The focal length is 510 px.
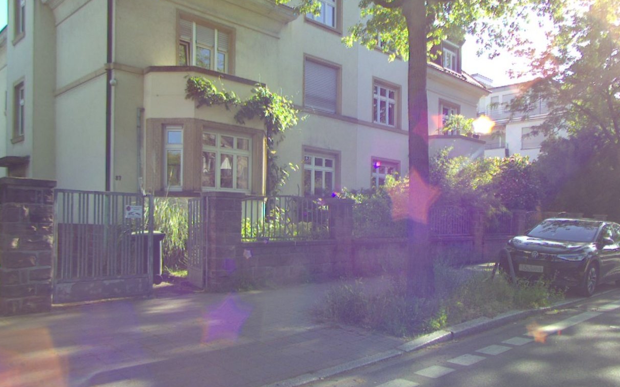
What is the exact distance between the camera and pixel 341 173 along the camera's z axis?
19.4 m

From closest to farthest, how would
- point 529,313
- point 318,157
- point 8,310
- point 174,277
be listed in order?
point 8,310, point 529,313, point 174,277, point 318,157

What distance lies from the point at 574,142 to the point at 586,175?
1.84 metres

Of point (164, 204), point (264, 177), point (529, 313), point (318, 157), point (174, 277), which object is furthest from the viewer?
point (318, 157)

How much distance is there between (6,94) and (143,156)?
850 centimetres

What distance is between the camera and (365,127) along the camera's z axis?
67.3ft

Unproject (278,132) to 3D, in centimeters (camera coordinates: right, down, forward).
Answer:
(-109, -198, 1707)

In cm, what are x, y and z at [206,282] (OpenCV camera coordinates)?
(-195, 160, 929)

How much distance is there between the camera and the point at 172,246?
1162cm

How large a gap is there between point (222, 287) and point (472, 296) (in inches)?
170

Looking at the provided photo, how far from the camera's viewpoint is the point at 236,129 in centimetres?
1439

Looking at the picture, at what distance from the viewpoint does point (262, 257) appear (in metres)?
9.89

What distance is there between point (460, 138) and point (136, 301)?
18910 millimetres

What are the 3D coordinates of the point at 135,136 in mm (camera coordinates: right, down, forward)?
(-4668, -1462, 13343)

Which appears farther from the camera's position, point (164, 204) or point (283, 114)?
point (283, 114)

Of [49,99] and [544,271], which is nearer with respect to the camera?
[544,271]

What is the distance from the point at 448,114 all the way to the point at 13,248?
73.0ft

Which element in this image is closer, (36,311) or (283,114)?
(36,311)

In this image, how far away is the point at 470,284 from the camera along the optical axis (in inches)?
353

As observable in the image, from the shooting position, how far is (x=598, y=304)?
31.6 ft

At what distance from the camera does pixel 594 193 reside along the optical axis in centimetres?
2722

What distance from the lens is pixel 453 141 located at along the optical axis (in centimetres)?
2355

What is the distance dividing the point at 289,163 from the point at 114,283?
399 inches
